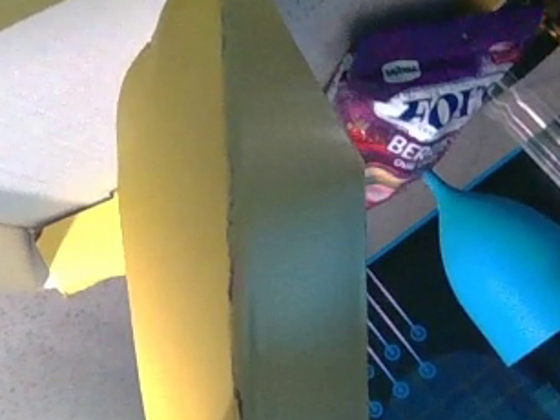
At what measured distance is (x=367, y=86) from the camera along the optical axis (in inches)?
13.88

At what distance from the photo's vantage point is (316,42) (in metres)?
0.331

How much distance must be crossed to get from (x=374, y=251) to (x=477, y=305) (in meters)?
0.323

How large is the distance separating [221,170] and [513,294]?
0.380m

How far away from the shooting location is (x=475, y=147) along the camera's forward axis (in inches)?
26.60

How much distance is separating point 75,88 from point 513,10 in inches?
10.70

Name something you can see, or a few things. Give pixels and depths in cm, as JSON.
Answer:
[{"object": "blue cup", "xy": [513, 274], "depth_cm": 43.4}]

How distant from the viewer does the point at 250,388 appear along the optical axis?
0.087 m

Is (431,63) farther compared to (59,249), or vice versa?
(431,63)

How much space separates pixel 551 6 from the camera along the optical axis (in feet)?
1.402

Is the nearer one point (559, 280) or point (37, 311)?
point (37, 311)

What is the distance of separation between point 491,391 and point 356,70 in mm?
548

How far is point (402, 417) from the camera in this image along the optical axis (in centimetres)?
78.4

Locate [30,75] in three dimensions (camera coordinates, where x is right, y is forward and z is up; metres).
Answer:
(-0.064, 0.182, 0.034)

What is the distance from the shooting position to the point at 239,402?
8.3 centimetres

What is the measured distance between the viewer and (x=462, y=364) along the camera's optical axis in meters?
0.794

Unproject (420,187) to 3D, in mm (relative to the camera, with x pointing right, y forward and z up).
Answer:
(128, 672, 20)

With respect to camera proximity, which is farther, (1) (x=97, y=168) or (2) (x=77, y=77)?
(1) (x=97, y=168)
